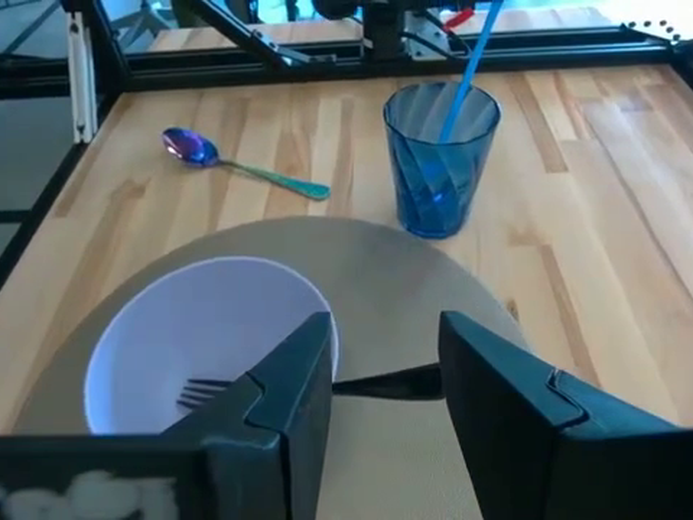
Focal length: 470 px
* **depth of the spot at pixel (65, 266):** 17.2 inches
* **camera range to the spot at pixel (288, 379):** 2.8 inches
* **the spoon @ (238, 163) observed depth:** 20.1 inches
* **direct distance the spoon @ (238, 163)–the spot at pixel (191, 345):** 9.4 inches
* **3D distance between the spot at pixel (85, 171) and the spot at pixel (288, 379):** 21.6 inches
